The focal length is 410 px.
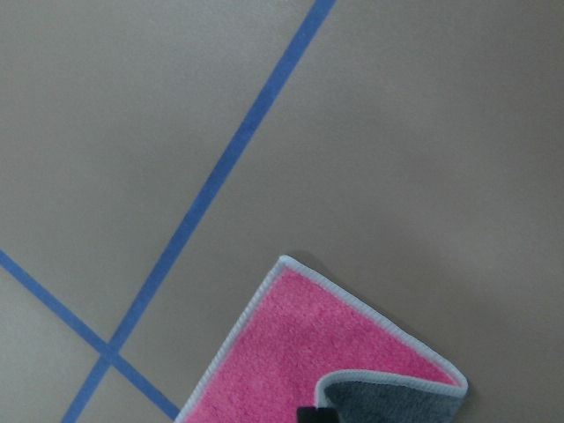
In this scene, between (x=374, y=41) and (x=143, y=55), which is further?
(x=143, y=55)

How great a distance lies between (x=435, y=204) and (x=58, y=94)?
25.6 centimetres

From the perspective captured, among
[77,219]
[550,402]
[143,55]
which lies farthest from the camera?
[77,219]

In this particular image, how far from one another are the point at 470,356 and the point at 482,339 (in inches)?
0.45

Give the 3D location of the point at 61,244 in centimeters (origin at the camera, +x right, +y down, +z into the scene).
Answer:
(-15.6, 2.4, 28.8)

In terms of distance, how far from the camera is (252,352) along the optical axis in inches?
9.94

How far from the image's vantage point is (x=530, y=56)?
20.1 cm

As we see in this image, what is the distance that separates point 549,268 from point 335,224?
11.1 cm

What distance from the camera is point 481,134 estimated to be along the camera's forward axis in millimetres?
209

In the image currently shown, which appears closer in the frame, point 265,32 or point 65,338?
point 265,32

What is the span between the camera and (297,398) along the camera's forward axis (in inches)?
9.66

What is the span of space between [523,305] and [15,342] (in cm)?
34.5

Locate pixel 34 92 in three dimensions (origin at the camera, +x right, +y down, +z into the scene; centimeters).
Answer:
(-17.4, -8.2, 28.5)

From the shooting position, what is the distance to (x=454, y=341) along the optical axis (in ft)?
0.723

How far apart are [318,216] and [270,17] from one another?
119mm

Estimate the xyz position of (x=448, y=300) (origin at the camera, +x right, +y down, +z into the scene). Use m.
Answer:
(0.090, 0.049, 0.220)

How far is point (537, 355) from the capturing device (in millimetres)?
210

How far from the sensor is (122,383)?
0.281 m

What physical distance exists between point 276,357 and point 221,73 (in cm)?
17.6

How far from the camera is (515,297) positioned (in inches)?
8.29

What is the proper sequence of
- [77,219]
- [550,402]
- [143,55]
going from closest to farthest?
[550,402], [143,55], [77,219]

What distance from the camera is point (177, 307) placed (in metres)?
0.265

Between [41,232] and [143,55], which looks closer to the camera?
[143,55]
